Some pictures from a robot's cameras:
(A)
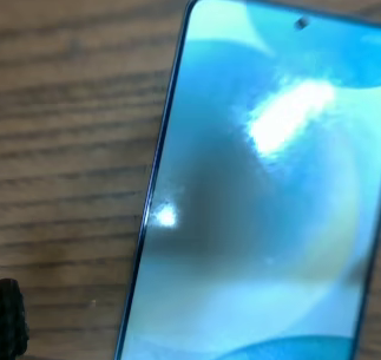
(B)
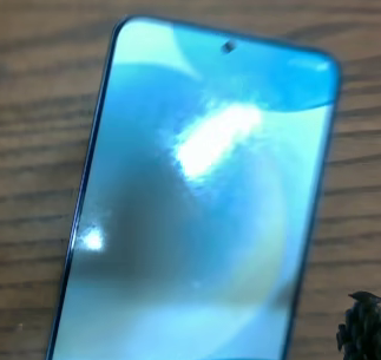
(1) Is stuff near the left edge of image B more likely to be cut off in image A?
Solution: no
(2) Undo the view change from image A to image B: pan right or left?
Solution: left
